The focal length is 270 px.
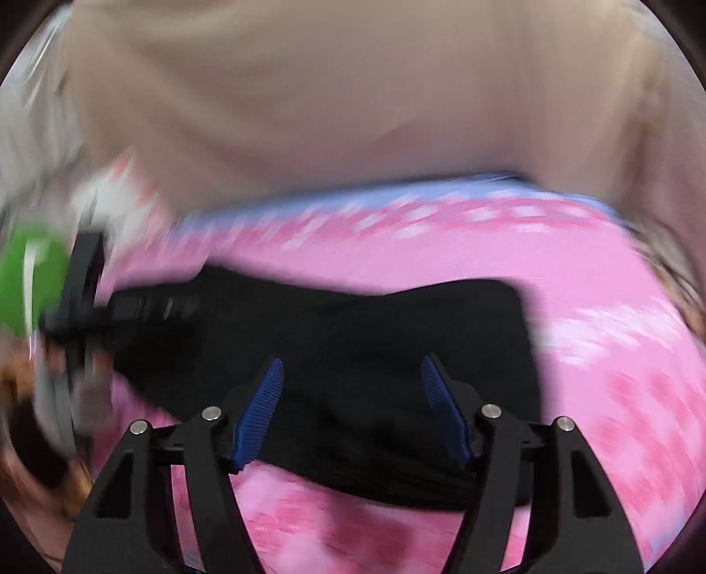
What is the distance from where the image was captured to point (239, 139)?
1.429ft

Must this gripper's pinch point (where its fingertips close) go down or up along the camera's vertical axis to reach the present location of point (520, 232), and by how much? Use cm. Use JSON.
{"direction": "up", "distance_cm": 12.2}

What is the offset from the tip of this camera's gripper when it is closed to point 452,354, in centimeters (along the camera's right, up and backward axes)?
(7.8, -1.3, -7.6)

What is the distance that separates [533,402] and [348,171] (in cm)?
50.3

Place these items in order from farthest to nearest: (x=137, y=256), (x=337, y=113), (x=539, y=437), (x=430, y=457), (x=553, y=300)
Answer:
1. (x=137, y=256)
2. (x=337, y=113)
3. (x=553, y=300)
4. (x=430, y=457)
5. (x=539, y=437)

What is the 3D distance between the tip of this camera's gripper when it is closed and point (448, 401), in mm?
56

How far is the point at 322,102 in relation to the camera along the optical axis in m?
0.40

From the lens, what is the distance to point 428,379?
106mm

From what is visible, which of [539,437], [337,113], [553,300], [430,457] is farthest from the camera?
[337,113]

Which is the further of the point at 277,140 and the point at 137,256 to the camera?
the point at 137,256

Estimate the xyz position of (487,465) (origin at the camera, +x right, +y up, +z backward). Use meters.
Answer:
(0.034, -0.044, -0.053)

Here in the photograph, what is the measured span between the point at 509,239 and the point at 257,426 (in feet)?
1.19

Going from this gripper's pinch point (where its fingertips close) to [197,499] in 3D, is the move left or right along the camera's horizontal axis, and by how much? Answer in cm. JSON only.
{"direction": "left", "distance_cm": 3.7}

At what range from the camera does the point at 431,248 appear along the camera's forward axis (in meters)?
0.34

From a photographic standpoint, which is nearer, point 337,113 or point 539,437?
point 539,437

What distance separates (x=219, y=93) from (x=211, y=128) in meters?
0.07

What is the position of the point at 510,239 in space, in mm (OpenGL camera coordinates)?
(213, 73, -320)

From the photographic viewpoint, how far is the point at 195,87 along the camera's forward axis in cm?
35.8

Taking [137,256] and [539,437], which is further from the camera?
[137,256]

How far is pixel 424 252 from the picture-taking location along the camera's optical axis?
334mm

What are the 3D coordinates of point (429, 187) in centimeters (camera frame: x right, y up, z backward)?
(14.1, 19.5, -46.3)

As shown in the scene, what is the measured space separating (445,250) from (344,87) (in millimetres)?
348

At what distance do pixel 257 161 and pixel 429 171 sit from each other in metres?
0.35

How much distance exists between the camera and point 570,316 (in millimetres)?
218

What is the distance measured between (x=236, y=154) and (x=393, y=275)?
1.333 feet

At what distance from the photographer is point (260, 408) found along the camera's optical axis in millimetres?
83

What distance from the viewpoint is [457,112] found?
412mm
